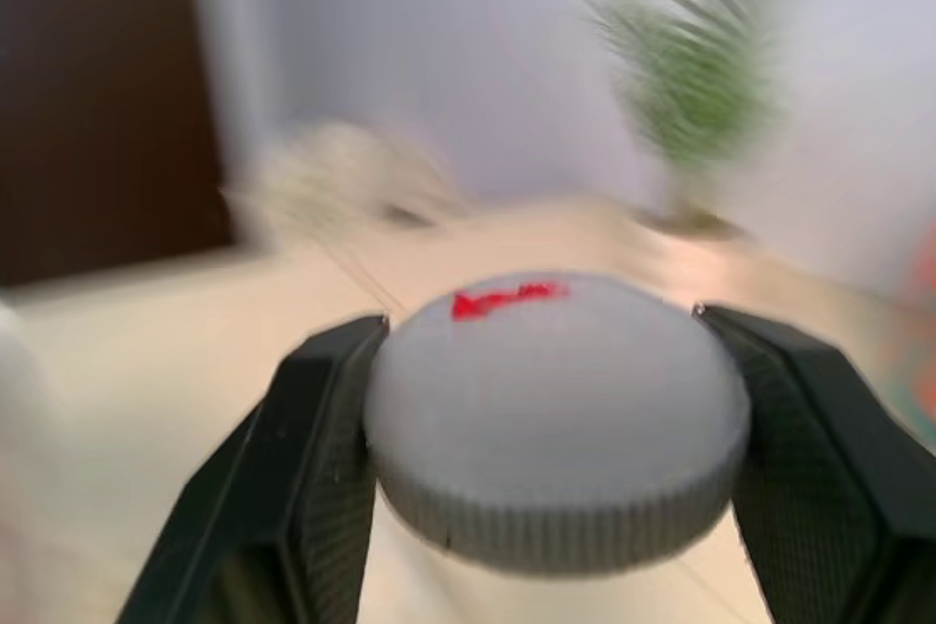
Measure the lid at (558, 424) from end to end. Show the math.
Actual span ≈ 4.5 cm
Edges: (365, 424), (749, 424)
Span in the image = 749 - 365 = 384 px
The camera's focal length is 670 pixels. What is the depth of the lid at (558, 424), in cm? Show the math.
Depth = focal length * actual span / span in the image = 670 * 4.5 / 384 = 7.9 cm
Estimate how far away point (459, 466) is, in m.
0.07
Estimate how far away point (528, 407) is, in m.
0.08
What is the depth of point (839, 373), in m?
0.07
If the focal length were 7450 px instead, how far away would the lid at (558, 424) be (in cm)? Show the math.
Depth = focal length * actual span / span in the image = 7450 * 4.5 / 384 = 87.3 cm
